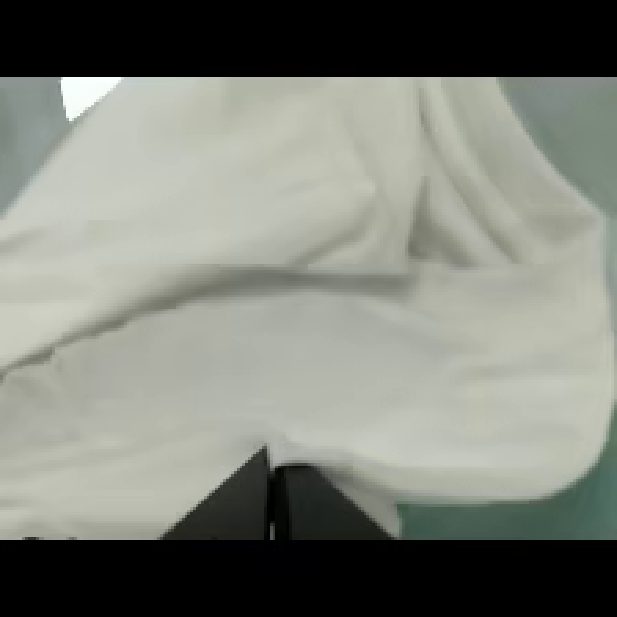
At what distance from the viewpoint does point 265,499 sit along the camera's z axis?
0.512 feet

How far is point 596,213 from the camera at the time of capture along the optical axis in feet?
0.726

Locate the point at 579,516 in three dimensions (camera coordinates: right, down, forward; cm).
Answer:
(11.7, 6.5, 23.8)

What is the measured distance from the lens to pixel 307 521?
140mm

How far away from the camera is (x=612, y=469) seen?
230 millimetres

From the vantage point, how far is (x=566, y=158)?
0.734 feet

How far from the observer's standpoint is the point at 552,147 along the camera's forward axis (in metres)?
0.226

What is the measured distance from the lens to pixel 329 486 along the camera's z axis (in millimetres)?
161

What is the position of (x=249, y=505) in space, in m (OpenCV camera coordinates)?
(-0.004, 0.038, 0.148)

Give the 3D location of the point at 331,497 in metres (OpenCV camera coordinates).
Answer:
(0.015, 0.037, 0.153)

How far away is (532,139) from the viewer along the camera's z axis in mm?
231

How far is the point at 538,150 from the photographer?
0.753ft
